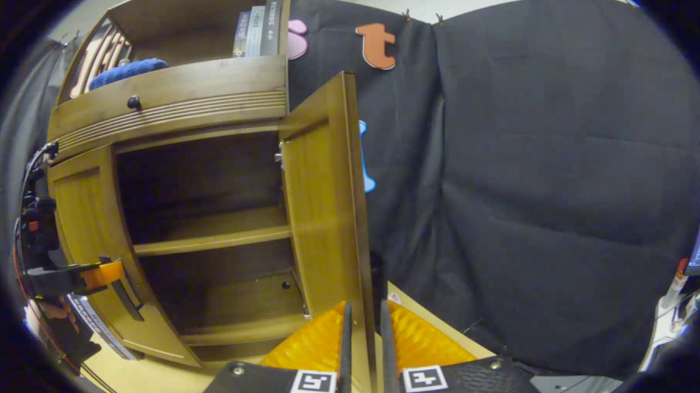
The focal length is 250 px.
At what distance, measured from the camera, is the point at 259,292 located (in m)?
0.67

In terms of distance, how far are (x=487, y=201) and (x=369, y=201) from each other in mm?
485

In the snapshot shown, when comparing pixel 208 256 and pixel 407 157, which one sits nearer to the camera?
pixel 208 256

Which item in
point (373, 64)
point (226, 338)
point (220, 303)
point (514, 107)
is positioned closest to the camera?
point (226, 338)

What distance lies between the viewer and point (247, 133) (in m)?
0.40

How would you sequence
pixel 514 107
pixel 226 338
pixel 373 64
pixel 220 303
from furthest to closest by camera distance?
1. pixel 373 64
2. pixel 514 107
3. pixel 220 303
4. pixel 226 338

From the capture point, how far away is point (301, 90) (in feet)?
2.71

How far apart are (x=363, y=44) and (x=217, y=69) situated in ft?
2.62

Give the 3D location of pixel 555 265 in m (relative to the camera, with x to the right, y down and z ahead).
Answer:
(0.745, 0.280, 0.637)

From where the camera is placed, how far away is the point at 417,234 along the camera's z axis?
42.57 inches

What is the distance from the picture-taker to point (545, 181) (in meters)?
0.67

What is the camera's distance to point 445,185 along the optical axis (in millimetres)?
1053

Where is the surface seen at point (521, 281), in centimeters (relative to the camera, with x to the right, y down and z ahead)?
(67.9, 38.1, 75.8)

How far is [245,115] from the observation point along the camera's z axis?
0.37m

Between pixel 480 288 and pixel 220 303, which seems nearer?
pixel 220 303

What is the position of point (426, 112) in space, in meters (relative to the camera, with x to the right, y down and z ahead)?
(0.328, -0.416, 0.982)

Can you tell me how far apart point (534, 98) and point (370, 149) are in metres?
0.68

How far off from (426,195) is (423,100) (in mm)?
478

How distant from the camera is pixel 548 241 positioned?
2.200 feet

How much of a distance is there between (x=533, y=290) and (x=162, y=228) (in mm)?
1254

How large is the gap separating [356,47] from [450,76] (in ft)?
1.45

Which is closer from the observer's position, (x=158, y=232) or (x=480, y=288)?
(x=158, y=232)

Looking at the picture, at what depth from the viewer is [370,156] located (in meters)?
0.96
